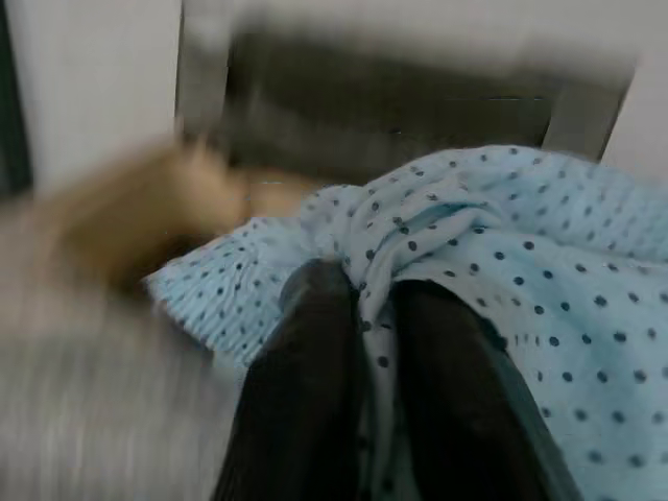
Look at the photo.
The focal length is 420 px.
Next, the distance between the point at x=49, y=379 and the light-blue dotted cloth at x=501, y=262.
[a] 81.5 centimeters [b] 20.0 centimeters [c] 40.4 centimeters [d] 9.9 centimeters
b
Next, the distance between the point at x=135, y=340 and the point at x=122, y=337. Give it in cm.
0.7 centimeters
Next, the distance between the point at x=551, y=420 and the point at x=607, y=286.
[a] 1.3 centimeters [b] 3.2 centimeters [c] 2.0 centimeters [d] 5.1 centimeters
b
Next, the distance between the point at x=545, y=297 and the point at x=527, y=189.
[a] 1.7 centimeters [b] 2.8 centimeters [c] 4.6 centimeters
b
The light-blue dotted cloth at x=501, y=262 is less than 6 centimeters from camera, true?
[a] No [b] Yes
a
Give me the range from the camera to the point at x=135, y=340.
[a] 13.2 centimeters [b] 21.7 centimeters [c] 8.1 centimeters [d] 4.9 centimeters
b
